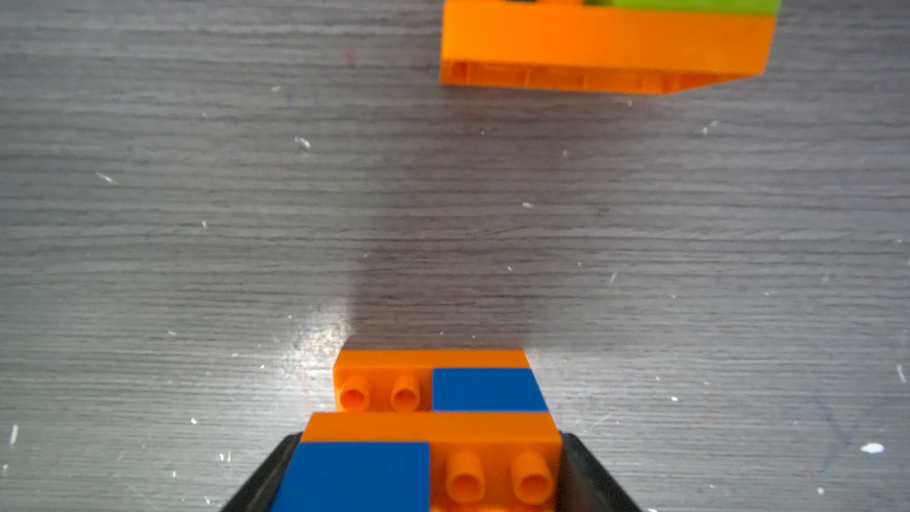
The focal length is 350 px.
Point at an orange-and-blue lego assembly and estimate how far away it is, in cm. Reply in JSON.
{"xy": [442, 471], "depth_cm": 8.6}
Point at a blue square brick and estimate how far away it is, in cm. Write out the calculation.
Position in the image: (348, 482)
Endpoints: (282, 483), (429, 483)
Apparent size = 429 - 282 = 147 px
Physical size ≈ 3.1 cm
Depth = focal length × physical size / apparent size = 350 × 3.1 / 147 = 7.4 cm
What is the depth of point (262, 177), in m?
0.10
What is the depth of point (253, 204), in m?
0.11
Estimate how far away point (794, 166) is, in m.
0.10
